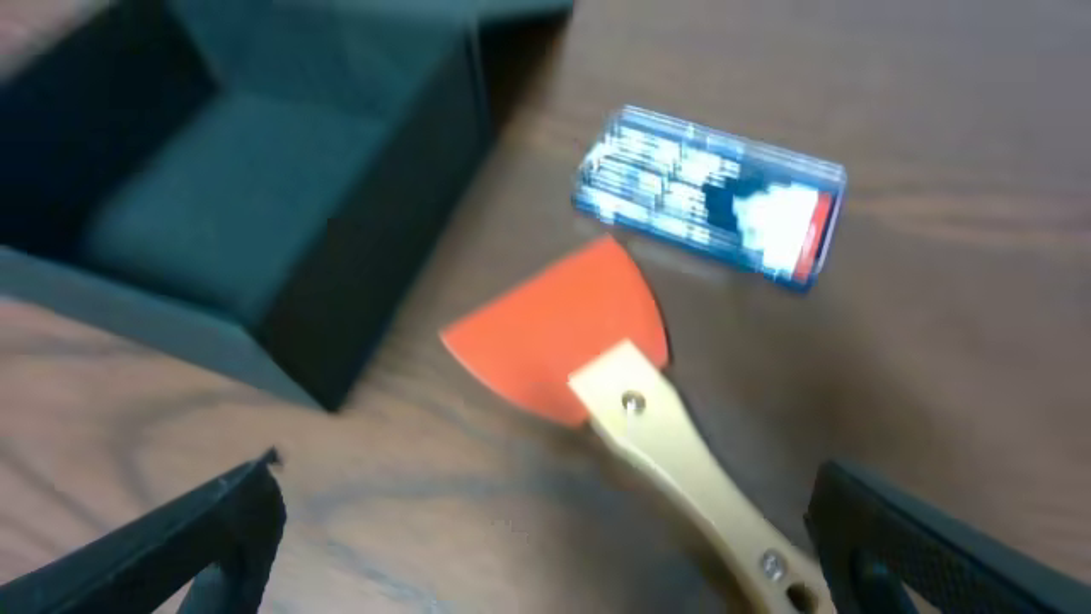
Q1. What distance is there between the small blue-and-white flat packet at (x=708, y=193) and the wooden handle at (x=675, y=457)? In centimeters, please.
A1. 15.0 centimeters.

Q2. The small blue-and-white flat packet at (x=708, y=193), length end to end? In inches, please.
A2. 5.4 inches.

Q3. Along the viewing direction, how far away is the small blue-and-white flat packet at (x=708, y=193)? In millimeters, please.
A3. 296 millimeters.

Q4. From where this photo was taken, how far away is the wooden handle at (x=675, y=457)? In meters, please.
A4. 0.214 meters.

